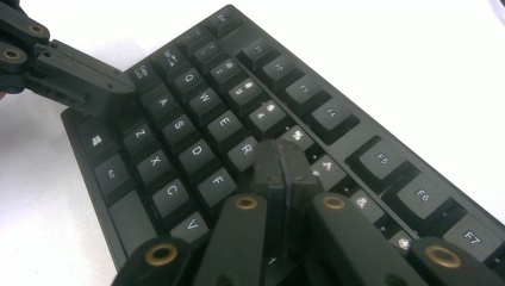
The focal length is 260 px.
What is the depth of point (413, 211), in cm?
9.2
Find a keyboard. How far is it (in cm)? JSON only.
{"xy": [230, 94], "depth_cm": 13.1}
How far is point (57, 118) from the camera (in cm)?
17.2
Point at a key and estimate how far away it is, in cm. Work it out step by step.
Location: (116, 182)
Edges: (100, 186), (126, 172)
Size in pixels = √((126 - 100)² + (186 - 172)²) = 30 px
True size ≈ 1.4 cm
Distance from the camera = focal length × true size / size in pixels = 260 × 1.4 / 30 = 12.1 cm
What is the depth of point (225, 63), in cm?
14.2
